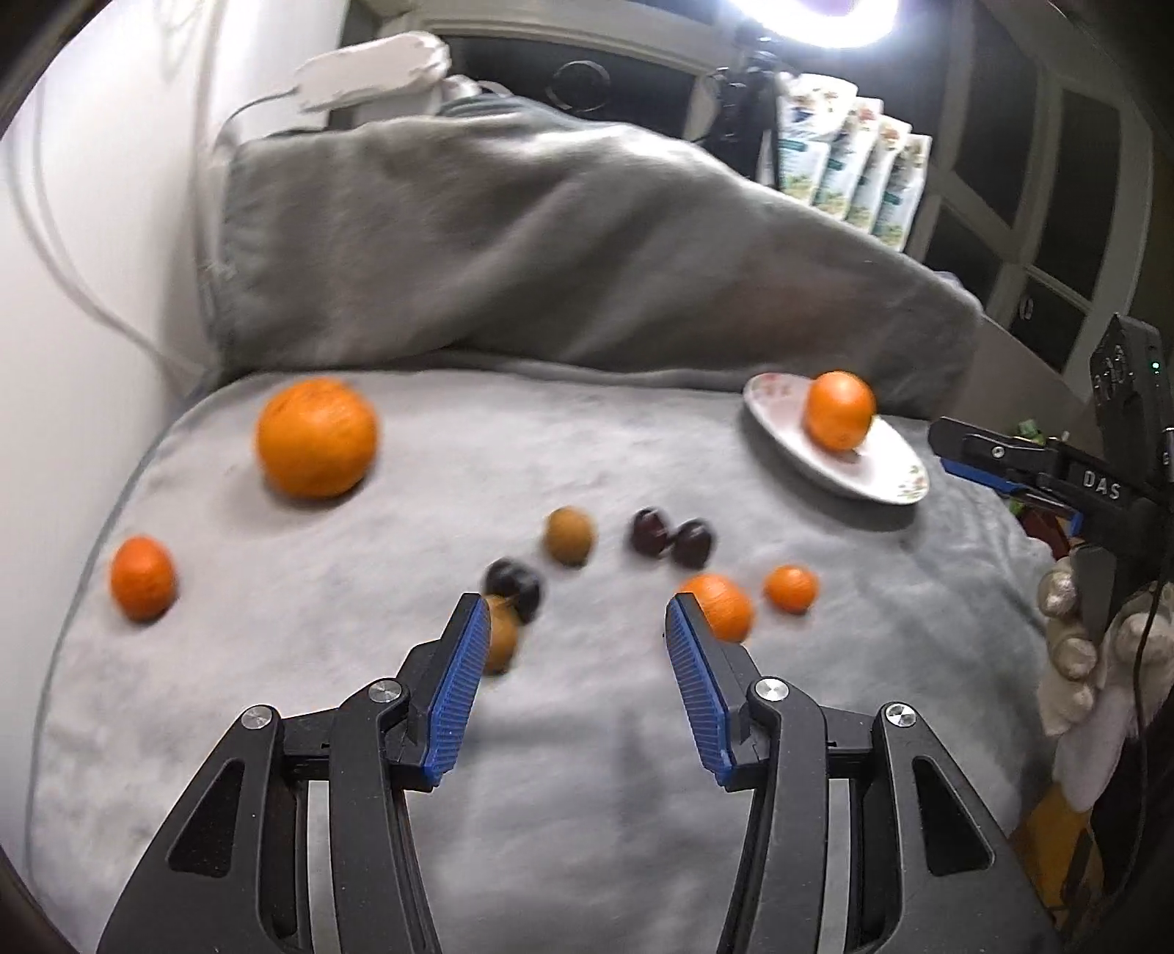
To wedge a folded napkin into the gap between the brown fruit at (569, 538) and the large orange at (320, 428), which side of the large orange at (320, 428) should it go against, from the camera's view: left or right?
right
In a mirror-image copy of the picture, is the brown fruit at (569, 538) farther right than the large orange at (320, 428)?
no
